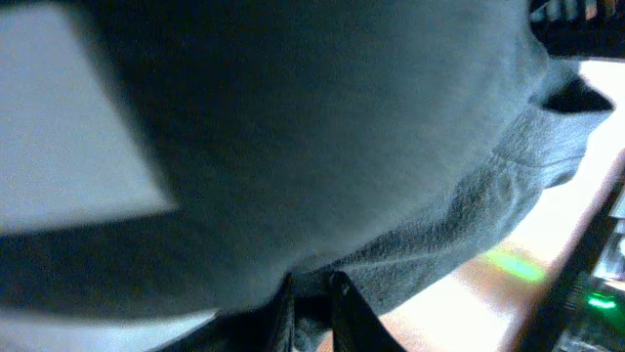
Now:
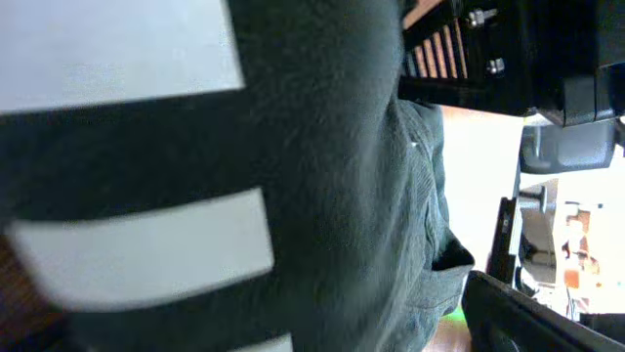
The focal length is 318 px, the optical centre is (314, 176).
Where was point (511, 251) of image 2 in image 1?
[617, 211]
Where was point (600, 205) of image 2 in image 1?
out of view
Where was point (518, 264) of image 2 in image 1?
[622, 229]
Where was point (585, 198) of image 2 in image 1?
out of view
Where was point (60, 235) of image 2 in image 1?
out of view
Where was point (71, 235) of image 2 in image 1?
out of view
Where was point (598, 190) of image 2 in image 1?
out of view
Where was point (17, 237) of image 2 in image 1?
out of view
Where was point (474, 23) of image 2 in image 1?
out of view
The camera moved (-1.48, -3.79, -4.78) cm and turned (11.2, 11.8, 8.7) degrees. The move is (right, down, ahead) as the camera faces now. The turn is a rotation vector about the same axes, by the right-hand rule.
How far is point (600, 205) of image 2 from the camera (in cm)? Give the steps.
In image 1: out of view, so can't triangulate
Depth ≈ 230.7 cm
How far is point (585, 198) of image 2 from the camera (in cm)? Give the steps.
In image 1: out of view, so can't triangulate
Depth ≈ 235.9 cm
